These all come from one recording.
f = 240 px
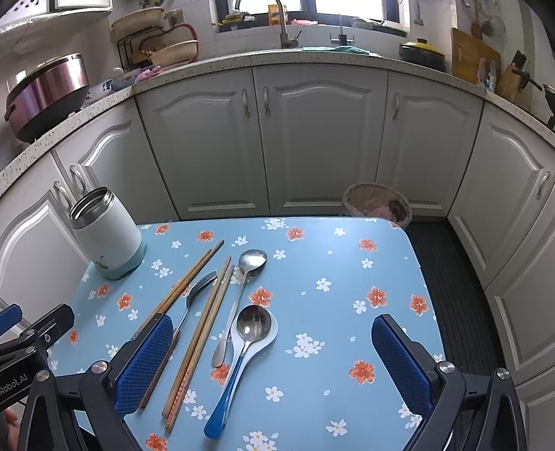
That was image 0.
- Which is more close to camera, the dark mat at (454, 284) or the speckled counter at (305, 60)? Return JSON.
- {"answer": "speckled counter"}
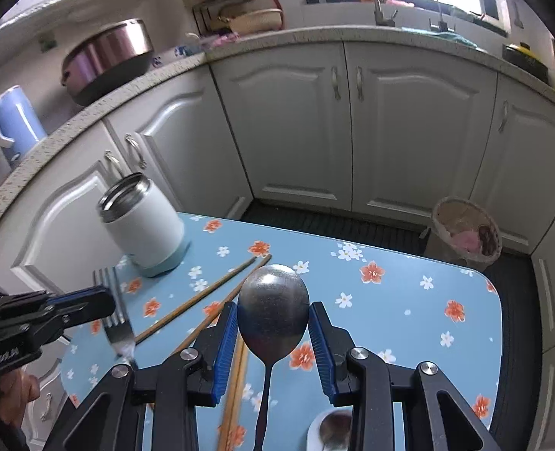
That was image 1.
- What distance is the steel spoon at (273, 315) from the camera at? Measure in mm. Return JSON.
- {"answer_mm": 113}
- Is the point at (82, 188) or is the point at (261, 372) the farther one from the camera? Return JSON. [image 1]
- {"answer": "point at (82, 188)"}
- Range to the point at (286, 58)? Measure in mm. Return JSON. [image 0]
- {"answer_mm": 610}
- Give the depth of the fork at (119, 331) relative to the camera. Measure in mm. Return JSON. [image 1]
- {"answer_mm": 126}
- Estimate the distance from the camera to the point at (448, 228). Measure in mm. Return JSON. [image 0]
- {"answer_mm": 1008}
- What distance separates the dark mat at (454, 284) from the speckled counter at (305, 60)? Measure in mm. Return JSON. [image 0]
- {"answer_mm": 1017}
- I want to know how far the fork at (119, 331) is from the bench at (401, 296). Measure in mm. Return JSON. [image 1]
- {"answer_mm": 273}
